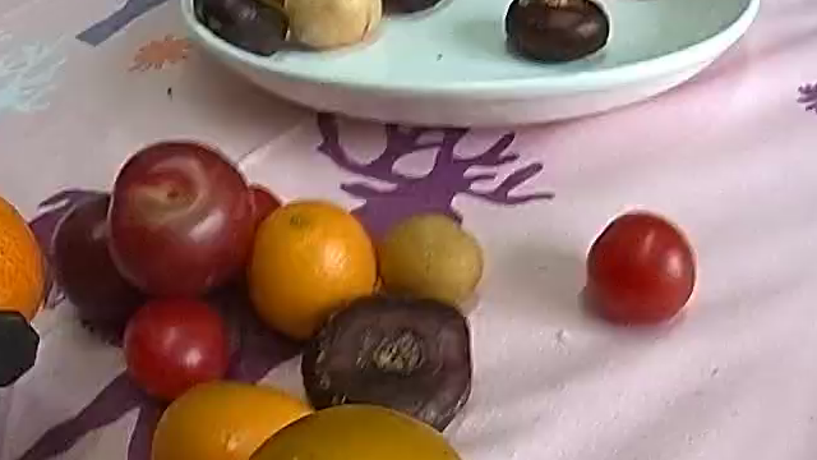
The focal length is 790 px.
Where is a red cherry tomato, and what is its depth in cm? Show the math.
Pixel: (638, 266)
Endpoints: (640, 212), (640, 323)
Size in pixels = 323 - 212 = 111 px
Actual size: about 3.0 cm
Distance from the camera = focal length * actual size / size in pixels = 790 * 3.0 / 111 = 21.4 cm
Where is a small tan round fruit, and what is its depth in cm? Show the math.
Pixel: (432, 254)
Endpoints: (379, 244), (482, 268)
Size in pixels = sqrt((482 - 379)^2 + (268 - 244)^2) = 106 px
Actual size: about 2.9 cm
Distance from the camera = focal length * actual size / size in pixels = 790 * 2.9 / 106 = 21.6 cm
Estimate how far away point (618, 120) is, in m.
0.277
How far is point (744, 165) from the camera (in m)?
0.253
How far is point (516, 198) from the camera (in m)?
0.252
